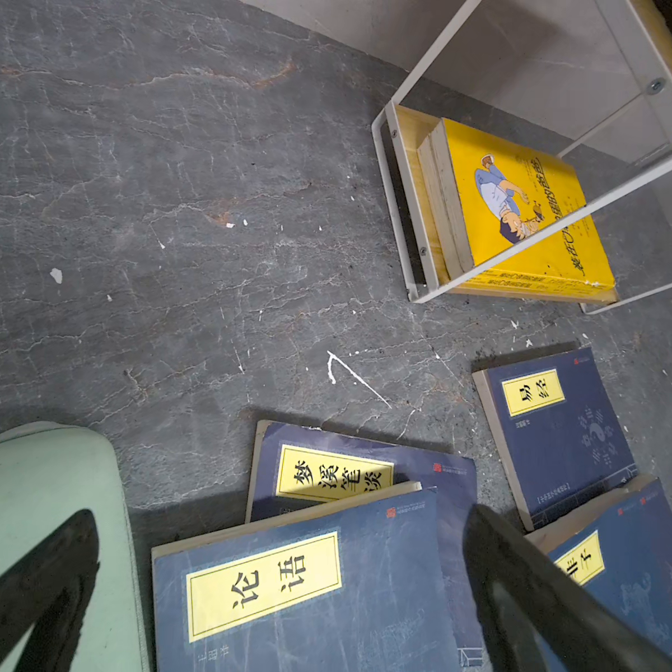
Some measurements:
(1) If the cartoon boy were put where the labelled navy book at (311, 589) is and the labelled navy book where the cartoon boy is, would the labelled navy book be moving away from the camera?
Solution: yes
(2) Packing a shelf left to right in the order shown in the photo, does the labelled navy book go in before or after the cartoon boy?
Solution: before
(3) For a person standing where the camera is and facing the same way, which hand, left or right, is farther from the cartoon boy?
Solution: left
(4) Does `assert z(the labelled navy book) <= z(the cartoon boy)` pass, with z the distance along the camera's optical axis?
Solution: yes
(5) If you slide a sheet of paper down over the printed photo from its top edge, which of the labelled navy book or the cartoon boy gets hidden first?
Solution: the cartoon boy
